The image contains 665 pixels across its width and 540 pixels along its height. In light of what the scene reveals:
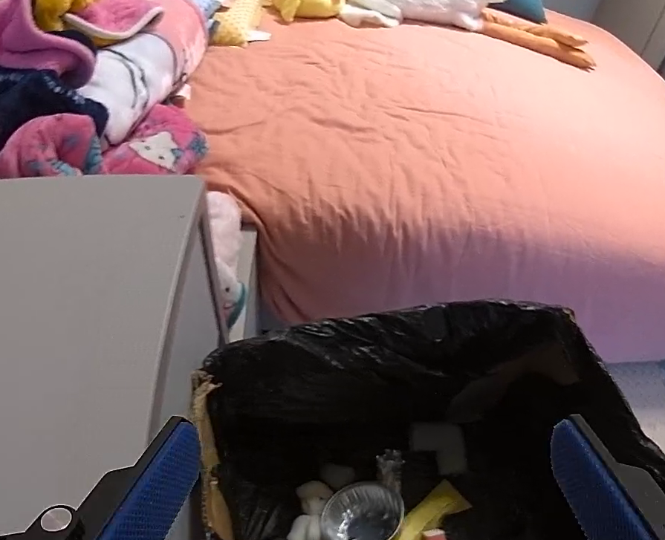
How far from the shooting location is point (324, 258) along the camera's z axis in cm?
75.4

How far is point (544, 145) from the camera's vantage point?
2.963 ft

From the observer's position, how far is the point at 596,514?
73mm

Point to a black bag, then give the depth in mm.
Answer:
[302, 354], 338 mm

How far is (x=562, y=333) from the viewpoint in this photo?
350mm

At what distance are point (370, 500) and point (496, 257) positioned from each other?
49.9 centimetres

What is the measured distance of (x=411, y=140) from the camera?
33.46 inches

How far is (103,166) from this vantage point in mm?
451

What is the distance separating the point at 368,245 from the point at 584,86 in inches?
37.21

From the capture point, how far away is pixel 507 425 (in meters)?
0.474

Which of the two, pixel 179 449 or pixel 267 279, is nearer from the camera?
pixel 179 449

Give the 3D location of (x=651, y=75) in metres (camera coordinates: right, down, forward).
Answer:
(1.226, -0.809, 1.363)

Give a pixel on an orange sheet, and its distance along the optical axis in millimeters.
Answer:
[488, 154], 853 millimeters

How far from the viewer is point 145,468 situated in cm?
8.5

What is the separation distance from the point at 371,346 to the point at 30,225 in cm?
27.1

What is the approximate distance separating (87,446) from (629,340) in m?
1.137

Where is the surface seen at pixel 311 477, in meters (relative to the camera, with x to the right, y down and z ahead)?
(-0.025, 0.212, 0.436)

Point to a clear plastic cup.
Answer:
(363,518)

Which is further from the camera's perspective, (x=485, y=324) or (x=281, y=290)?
(x=281, y=290)

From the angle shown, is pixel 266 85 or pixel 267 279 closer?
pixel 267 279
